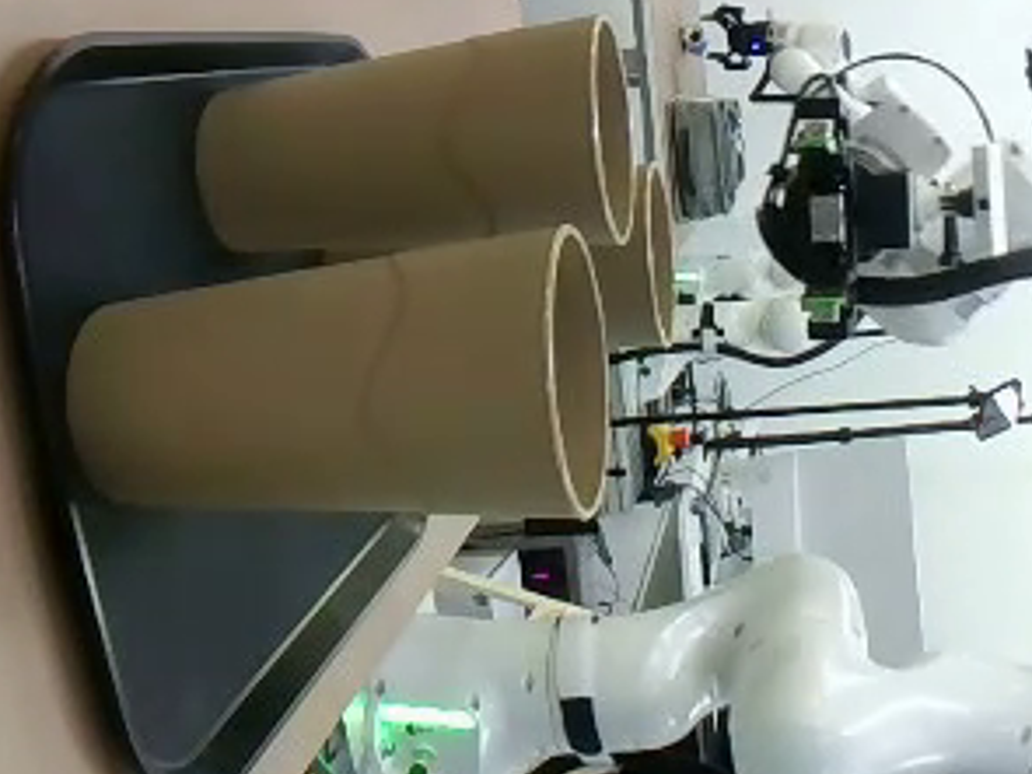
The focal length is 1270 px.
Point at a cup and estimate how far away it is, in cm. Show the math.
Position in the image: (428, 379)
Edge pixels: (337, 267), (337, 509)
Apparent size = 509 - 267 = 242 px
Physical size ≈ 7.0 cm
Depth = focal length * physical size / apparent size = 1270 * 7.0 / 242 = 36.7 cm
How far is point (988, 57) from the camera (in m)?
3.92
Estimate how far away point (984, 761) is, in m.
0.89
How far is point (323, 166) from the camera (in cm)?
43.6
